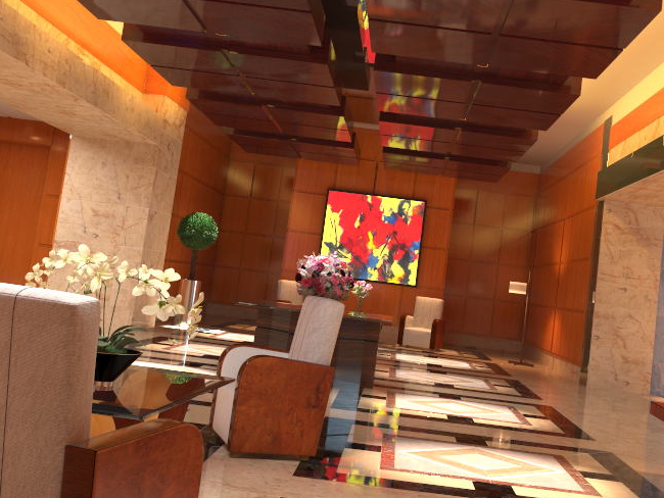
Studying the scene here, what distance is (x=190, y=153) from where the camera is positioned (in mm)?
16850

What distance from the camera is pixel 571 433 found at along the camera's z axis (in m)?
8.02

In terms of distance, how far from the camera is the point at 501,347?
1993cm

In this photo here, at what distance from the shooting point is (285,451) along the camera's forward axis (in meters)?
5.44

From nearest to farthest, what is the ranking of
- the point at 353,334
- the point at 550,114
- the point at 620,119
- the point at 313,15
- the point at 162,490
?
1. the point at 162,490
2. the point at 313,15
3. the point at 353,334
4. the point at 550,114
5. the point at 620,119

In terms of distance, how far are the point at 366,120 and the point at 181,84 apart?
631 cm

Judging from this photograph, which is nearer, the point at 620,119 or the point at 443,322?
the point at 620,119

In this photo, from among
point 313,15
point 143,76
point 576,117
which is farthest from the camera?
point 576,117

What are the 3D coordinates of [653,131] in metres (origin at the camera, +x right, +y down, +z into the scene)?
(3.92, -1.43, 10.73)

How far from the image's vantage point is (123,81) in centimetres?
1266

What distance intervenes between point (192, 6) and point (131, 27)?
5.77ft

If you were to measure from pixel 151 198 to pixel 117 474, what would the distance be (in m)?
11.3

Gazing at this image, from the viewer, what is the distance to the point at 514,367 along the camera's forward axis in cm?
1508

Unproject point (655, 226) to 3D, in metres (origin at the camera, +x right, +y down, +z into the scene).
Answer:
(4.74, -0.33, 12.99)

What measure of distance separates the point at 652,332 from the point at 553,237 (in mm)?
4324

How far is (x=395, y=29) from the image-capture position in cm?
765

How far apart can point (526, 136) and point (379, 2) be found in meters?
5.52

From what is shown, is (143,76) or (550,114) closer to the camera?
(550,114)

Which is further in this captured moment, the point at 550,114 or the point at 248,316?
the point at 248,316

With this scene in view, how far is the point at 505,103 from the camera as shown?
9.99 m

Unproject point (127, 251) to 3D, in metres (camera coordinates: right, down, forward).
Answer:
(-2.97, 0.02, 13.52)

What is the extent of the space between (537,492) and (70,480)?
11.6 feet

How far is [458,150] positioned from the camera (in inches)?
541
